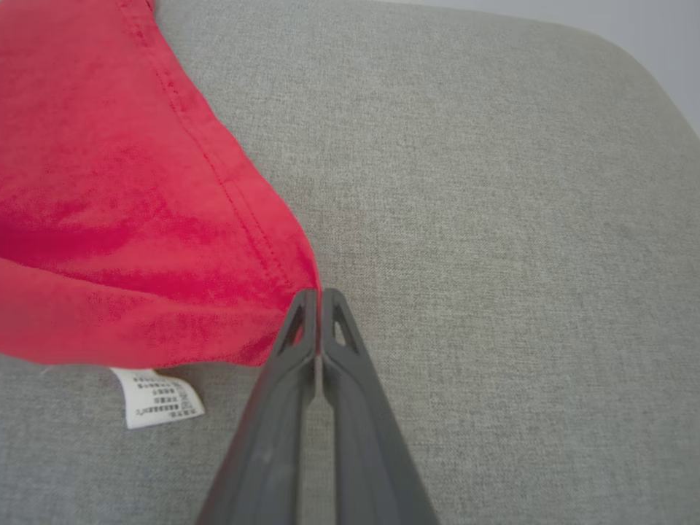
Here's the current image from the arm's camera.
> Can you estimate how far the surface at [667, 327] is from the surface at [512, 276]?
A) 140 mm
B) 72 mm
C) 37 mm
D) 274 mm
B
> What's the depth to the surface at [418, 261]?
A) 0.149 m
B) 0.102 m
A
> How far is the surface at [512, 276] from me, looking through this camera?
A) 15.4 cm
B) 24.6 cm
A
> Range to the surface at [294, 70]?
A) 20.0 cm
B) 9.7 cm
A
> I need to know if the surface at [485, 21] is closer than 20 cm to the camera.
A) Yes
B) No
B
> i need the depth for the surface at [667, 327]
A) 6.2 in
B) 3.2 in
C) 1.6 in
A
